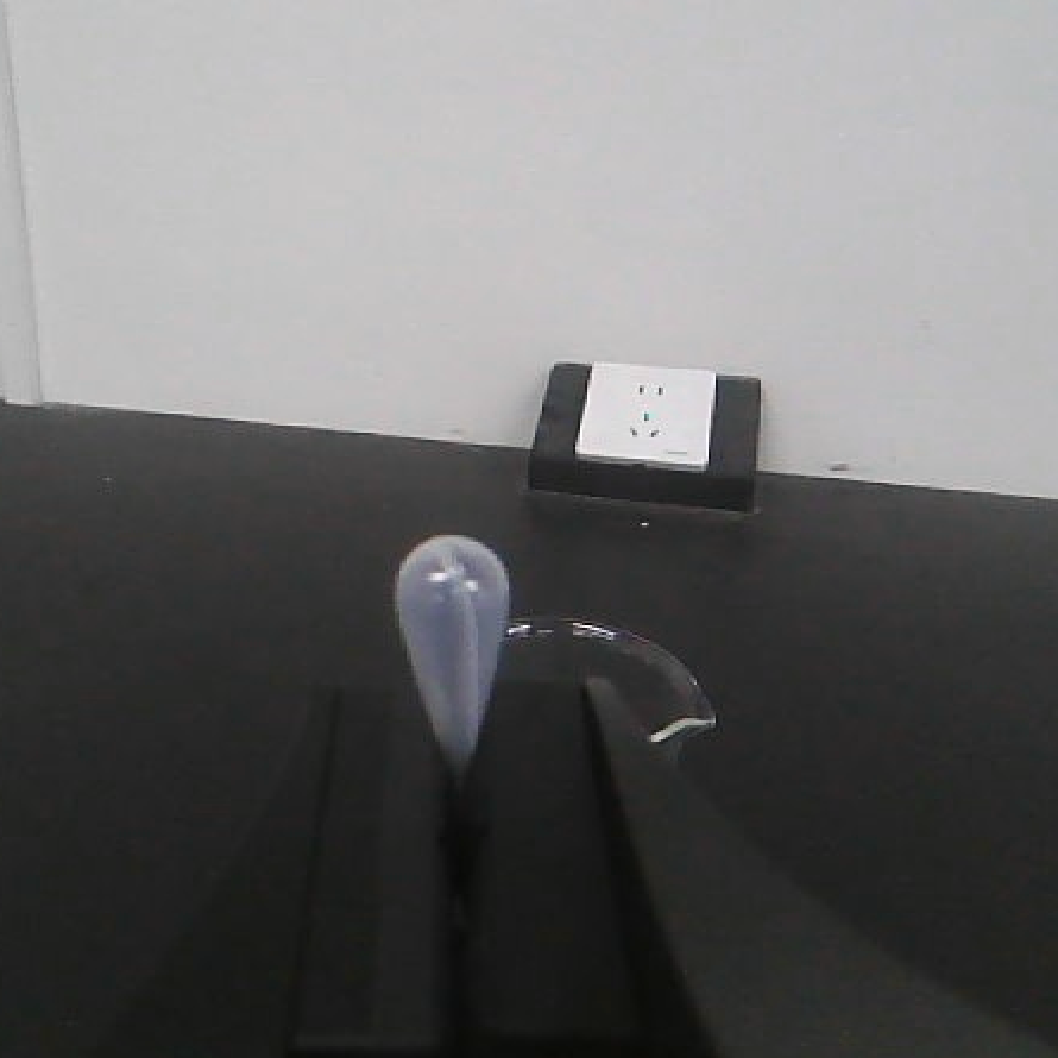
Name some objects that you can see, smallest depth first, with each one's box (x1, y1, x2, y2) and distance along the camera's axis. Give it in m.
1. clear glass bowl: [497, 616, 716, 758]; 0.525 m
2. white power outlet: [575, 364, 716, 471]; 0.795 m

